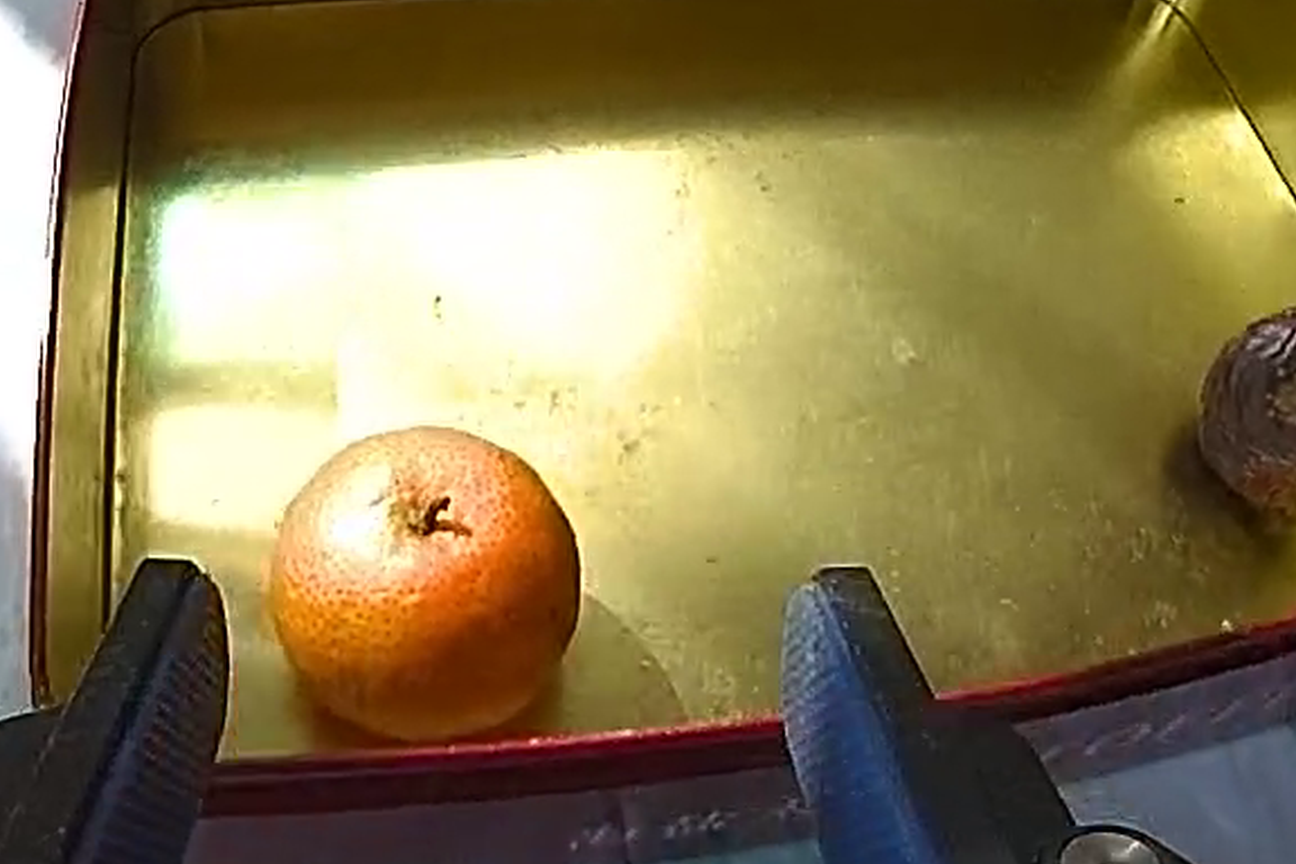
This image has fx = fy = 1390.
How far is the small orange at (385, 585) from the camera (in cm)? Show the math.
Real size ≈ 3.9 cm
Edges: (268, 585), (579, 585)
Apparent size = 579 - 268 = 311 px
Depth = focal length × real size / apparent size = 1390 × 3.9 / 311 = 17.4 cm
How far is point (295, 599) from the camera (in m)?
0.17
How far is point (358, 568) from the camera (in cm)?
16.7
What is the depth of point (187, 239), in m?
0.24
